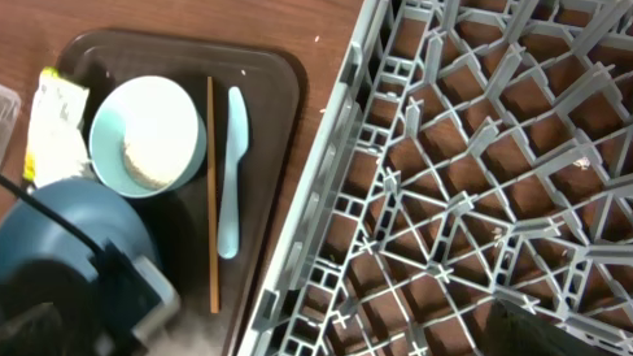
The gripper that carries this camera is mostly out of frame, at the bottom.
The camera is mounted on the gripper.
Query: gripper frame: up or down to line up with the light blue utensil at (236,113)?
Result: down
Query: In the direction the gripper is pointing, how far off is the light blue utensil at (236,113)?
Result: 34.7 centimetres
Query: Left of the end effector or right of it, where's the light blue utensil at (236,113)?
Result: left
